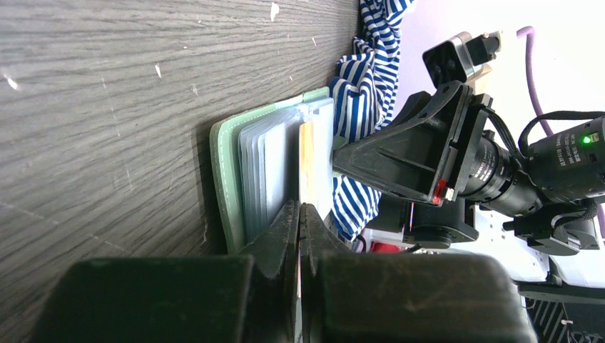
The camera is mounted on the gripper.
**Camera-to-spot at 187,190 range? (Unit: cm)**
Close to 9.9cm.

**Estimate how far the spot at 280,18 lies from the spot at 285,144 in the physical scene. (Unit: cm)**
It's about 6.7cm.

**From where this photo was taken, how far away is the spot at 356,151? (Unit: cm)**
Depth: 23.1cm.

**Guess how far the spot at 102,18 is from the lens. (Unit: cm)**
It's 6.6cm away.

**Say which is nearer to the lens: the spot at 180,201 or the spot at 285,144.**
The spot at 180,201 is nearer.

**distance the spot at 280,28 and the spot at 102,18
(Unit: cm)**
My estimate is 10.2cm.

